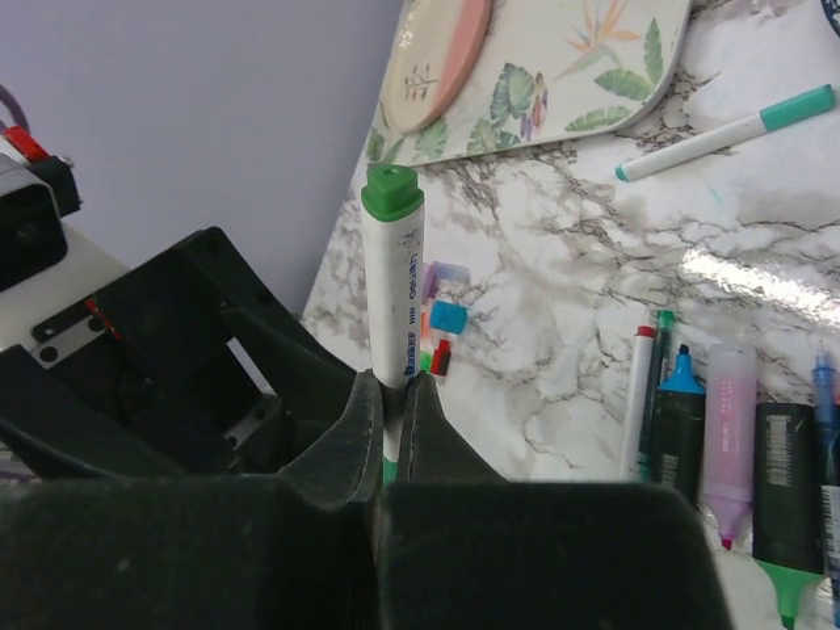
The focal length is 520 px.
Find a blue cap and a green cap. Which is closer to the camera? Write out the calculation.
Blue cap: pixel (448, 318), depth ≈ 46.6 cm
Green cap: pixel (391, 196), depth ≈ 9.8 cm
Comparison: 9.8 < 46.6
Closer: green cap
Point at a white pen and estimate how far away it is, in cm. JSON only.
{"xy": [815, 101], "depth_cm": 26.0}
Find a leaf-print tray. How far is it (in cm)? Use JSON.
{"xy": [567, 68], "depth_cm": 42.1}
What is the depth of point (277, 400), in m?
0.26
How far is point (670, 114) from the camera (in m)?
0.34
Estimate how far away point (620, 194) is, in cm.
35.9
